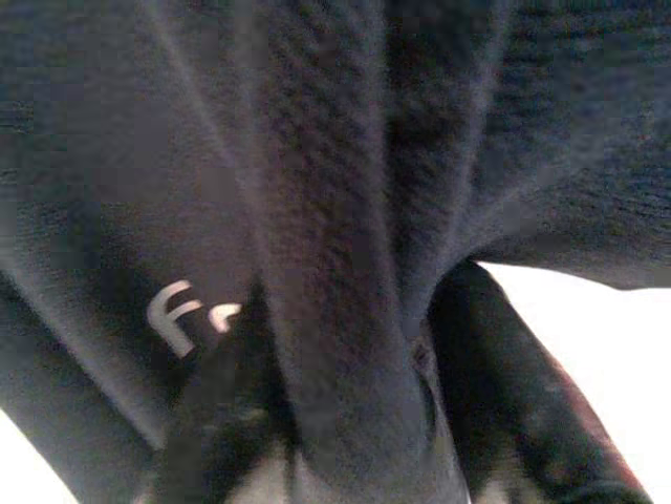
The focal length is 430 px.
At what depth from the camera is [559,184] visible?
0.213 feet

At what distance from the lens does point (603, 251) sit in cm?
7.8

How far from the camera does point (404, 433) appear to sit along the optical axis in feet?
0.199

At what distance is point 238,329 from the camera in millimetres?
65

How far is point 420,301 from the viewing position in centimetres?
6.4

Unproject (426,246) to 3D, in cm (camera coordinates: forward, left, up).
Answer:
(5.9, -1.2, 0.1)

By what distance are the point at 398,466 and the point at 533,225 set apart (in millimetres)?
46

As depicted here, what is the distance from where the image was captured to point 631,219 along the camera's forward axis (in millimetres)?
69

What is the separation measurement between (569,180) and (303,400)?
0.052 meters

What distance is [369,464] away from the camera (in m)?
0.061

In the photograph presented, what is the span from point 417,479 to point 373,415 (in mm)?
16

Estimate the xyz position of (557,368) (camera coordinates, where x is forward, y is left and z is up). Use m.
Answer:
(0.060, -0.031, -0.017)

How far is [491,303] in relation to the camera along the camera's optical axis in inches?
2.64

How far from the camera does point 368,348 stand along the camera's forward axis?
5.6 centimetres

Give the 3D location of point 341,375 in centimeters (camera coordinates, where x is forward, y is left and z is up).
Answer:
(5.6, 0.0, -1.7)
